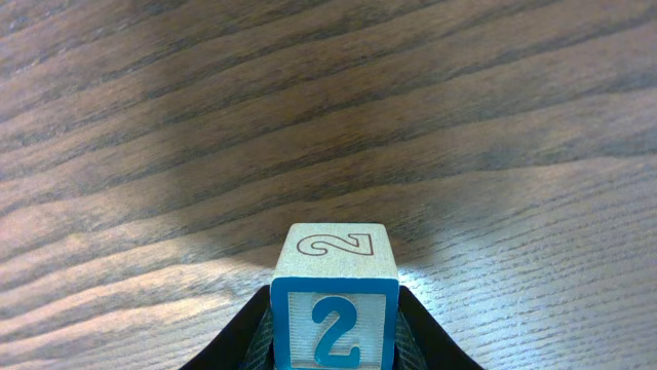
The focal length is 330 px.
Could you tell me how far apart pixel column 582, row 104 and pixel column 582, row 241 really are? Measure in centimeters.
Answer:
My estimate is 4.3 cm.
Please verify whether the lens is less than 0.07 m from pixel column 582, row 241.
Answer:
no
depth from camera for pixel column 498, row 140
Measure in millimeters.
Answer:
Looks like 96 mm.
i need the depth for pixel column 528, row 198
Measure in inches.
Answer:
4.0 in.
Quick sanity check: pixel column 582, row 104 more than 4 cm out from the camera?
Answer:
yes
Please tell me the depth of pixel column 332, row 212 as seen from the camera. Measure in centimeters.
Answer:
Looks like 10.4 cm.
